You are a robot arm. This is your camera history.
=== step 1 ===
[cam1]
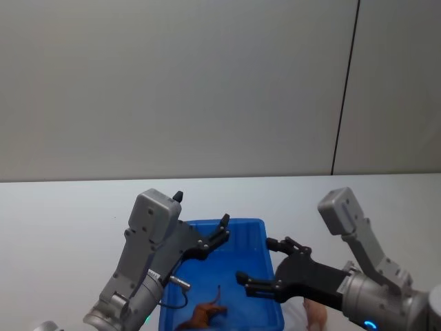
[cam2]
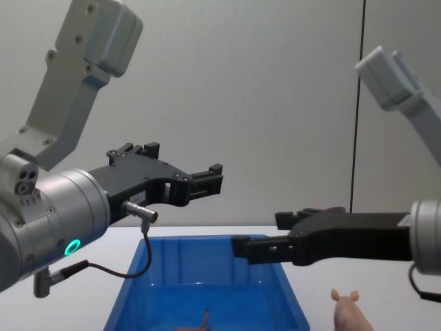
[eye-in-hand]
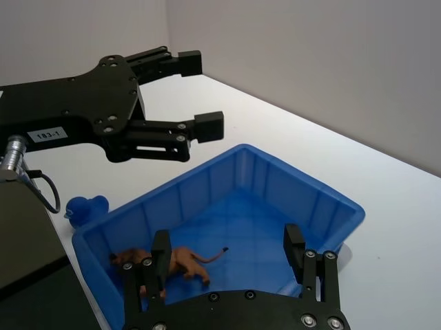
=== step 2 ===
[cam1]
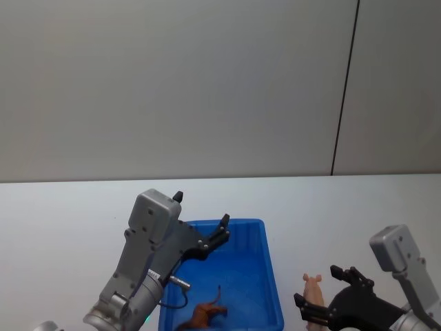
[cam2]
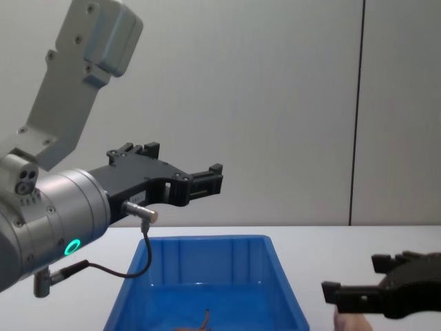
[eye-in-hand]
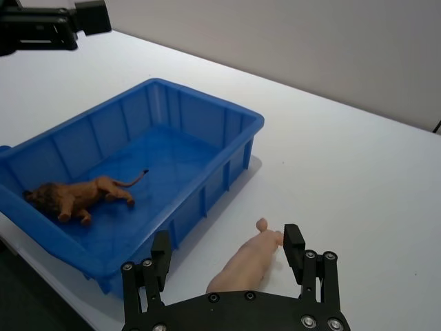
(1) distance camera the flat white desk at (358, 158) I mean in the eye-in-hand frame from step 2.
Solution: Approx. 15.2 inches.
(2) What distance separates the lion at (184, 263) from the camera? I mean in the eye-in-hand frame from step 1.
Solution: Approx. 11.1 inches.
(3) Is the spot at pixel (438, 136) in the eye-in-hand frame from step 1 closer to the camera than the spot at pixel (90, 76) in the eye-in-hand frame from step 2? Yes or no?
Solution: Yes.
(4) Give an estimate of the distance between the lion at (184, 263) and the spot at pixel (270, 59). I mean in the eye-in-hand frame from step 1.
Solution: Approx. 19.3 inches.
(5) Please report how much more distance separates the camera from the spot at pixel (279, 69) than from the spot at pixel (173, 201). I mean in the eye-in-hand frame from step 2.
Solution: Approx. 12.9 inches.
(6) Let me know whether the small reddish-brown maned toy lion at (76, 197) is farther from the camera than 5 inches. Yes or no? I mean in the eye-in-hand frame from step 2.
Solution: Yes.
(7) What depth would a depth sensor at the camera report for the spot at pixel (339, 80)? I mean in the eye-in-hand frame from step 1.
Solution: Approx. 19.9 inches.
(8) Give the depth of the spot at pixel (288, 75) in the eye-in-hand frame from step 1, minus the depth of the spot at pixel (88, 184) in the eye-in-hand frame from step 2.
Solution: 11.7 inches.
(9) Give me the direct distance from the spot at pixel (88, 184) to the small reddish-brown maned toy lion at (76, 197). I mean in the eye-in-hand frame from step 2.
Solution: Approx. 0.7 inches.
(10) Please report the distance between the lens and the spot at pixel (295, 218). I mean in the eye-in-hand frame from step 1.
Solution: Approx. 14.0 inches.
